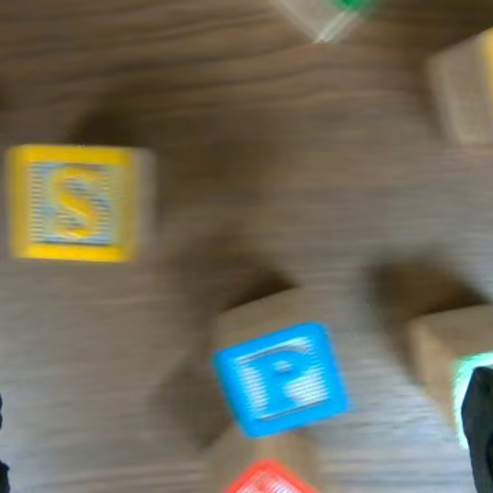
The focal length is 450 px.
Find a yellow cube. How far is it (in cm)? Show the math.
Position in the image: (78, 186)
Opposite edges: (77, 259), (81, 147)
Apparent size = sqrt((81 - 77)^2 + (259 - 147)^2) = 112 px
True size: about 3.1 cm
Distance = focal length * true size / apparent size = 450 * 3.1 / 112 = 12.5 cm
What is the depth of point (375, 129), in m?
0.147
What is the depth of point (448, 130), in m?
0.147
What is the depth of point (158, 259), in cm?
15.8
